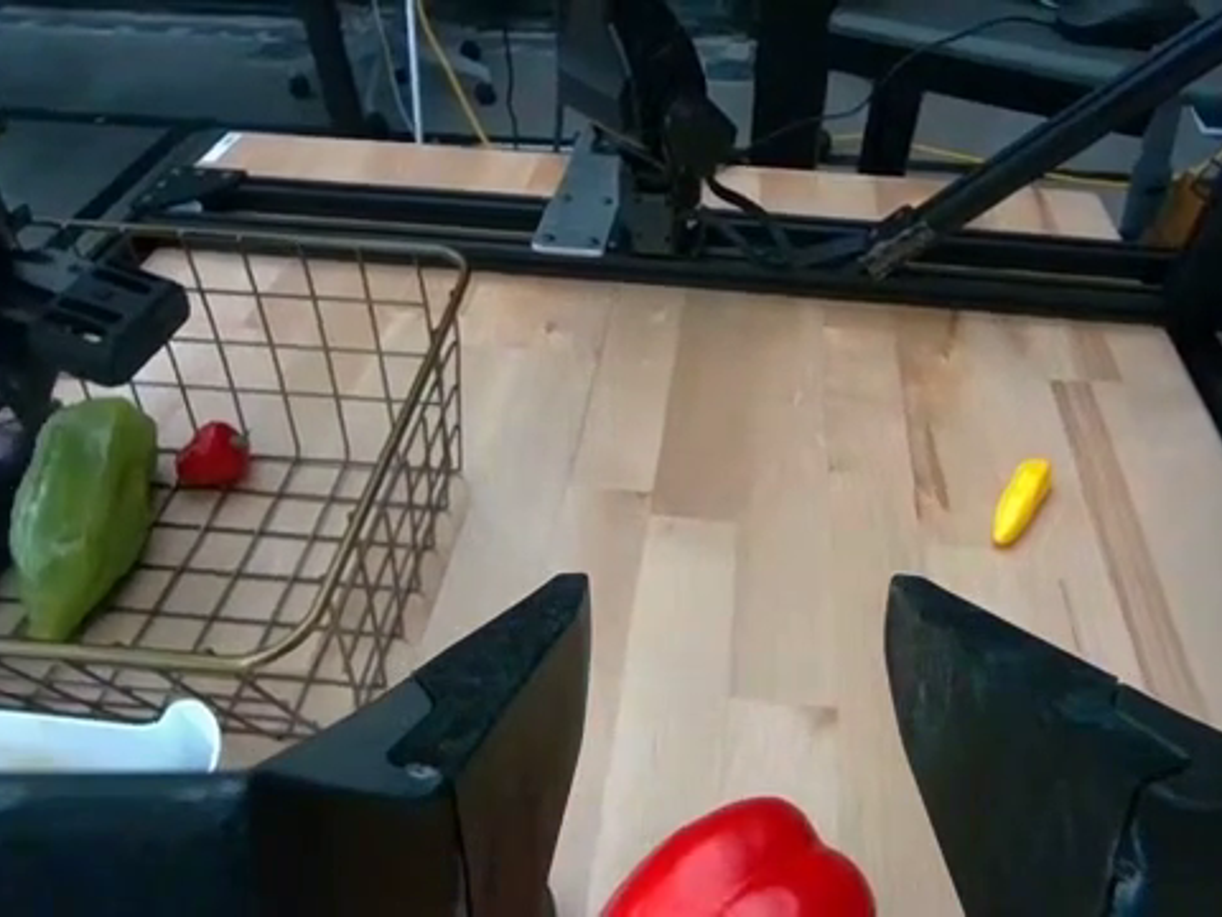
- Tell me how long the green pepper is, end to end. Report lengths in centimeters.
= 11.3
